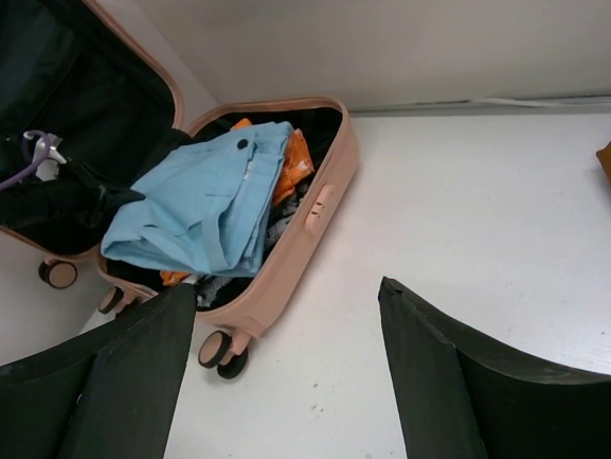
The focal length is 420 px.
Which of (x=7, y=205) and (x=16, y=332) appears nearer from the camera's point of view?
(x=7, y=205)

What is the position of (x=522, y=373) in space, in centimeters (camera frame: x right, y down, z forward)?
(3.5, 2.3, 6.8)

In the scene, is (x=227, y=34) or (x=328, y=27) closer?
(x=328, y=27)

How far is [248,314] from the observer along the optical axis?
1.778 ft

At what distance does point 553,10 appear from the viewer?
55.4 cm

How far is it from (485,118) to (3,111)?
2.499ft

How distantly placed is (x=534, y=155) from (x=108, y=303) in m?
0.728

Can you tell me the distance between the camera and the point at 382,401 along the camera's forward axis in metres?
0.485

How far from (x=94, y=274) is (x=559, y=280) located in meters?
0.806

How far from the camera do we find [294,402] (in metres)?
0.533

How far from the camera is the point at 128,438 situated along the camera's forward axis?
0.302 feet

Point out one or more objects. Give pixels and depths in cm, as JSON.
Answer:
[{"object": "luggage", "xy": [326, 190], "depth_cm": 60.1}]

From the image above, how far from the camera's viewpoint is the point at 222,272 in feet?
1.918

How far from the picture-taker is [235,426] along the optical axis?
54.9cm

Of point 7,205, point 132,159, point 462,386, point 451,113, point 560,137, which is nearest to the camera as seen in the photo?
point 462,386

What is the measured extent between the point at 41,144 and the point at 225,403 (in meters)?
0.431

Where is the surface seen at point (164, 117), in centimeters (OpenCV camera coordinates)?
(-29.0, -23.1, 85.8)

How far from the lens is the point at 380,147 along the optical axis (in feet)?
2.408
